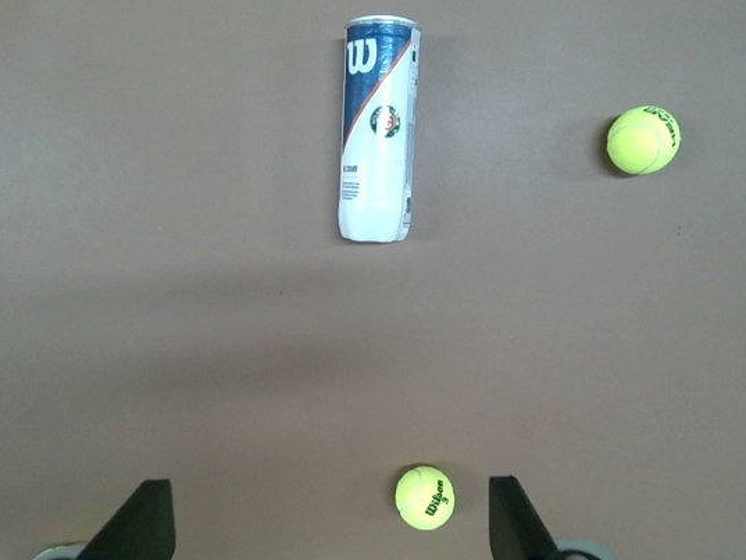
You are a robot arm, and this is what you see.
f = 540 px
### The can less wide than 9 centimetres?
Yes

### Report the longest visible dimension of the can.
20.7 centimetres

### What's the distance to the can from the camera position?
49.6 centimetres

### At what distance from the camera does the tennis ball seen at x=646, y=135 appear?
53.3 centimetres

